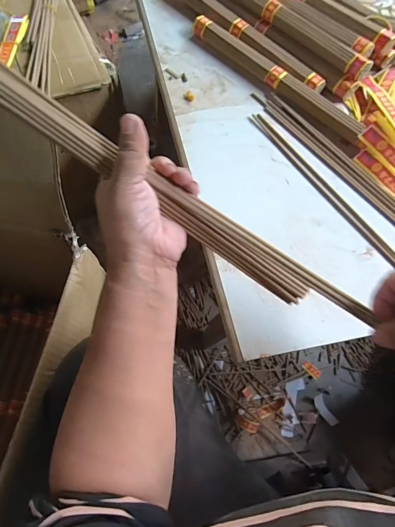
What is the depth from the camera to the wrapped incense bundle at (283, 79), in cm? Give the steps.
Edge pixels: (193, 25), (359, 137)
Real size parallel to the image plane: about 28.2 cm
Apparent size = sqrt((359 - 193)^2 + (137 - 25)^2) = 200 px
Focal length: about 340 px
Distance = focal length * real size / apparent size = 340 * 28.2 / 200 = 47.9 cm
